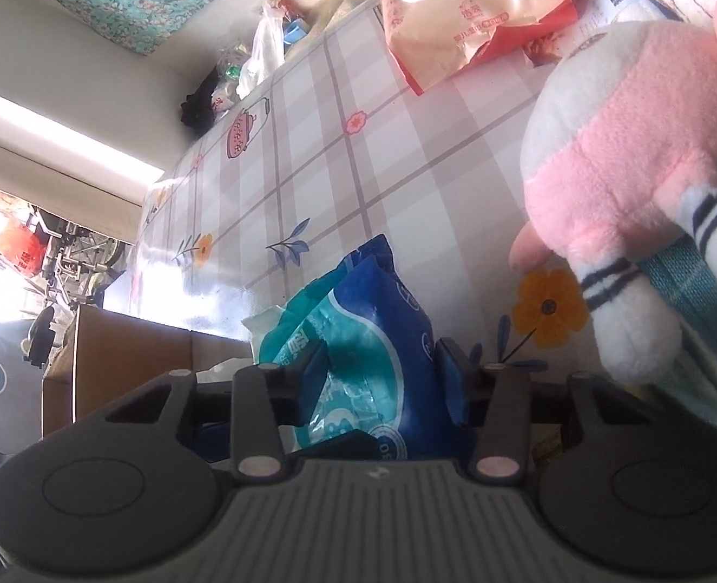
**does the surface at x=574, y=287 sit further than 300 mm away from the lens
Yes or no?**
no

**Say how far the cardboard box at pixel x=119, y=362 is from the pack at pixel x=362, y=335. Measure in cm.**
About 27 cm, straight-line.

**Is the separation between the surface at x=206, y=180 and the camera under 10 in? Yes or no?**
no

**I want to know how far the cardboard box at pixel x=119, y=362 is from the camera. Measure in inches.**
Depth: 12 in.

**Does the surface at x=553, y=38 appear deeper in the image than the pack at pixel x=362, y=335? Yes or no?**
yes

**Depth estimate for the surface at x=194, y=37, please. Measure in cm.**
It's about 145 cm away.

